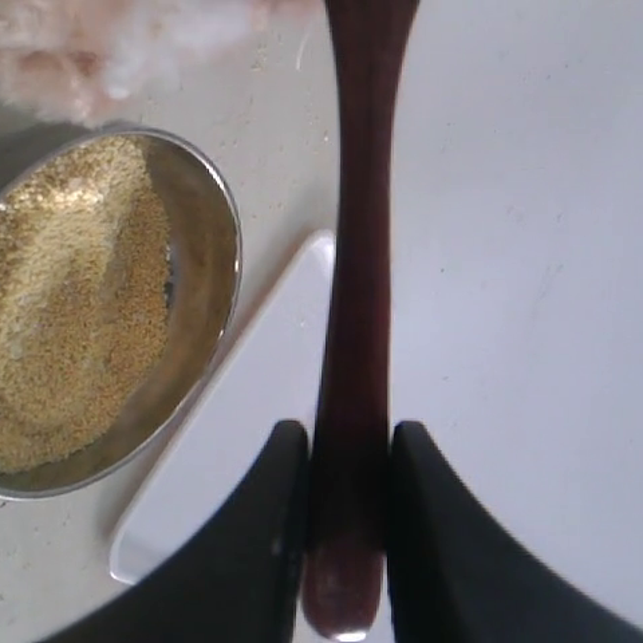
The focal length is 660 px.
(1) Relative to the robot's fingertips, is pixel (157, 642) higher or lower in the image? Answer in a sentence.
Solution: Pixel (157, 642) is lower in the image.
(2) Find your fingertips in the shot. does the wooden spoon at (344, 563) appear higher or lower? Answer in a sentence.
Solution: In the shot, the wooden spoon at (344, 563) appears lower than the fingertips.
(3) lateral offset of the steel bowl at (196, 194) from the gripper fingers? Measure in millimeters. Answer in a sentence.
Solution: With respect to the gripper tips, the lateral displacement of the steel bowl at (196, 194) is 61 mm left.
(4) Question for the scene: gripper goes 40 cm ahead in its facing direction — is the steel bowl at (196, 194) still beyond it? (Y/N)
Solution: N.
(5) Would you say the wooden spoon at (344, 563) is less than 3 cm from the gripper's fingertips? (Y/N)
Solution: Y.
